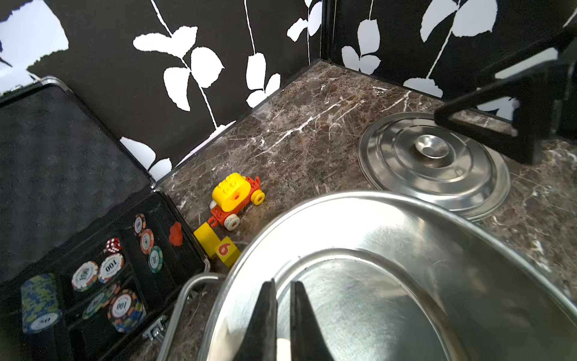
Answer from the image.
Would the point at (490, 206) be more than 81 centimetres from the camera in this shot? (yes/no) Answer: No.
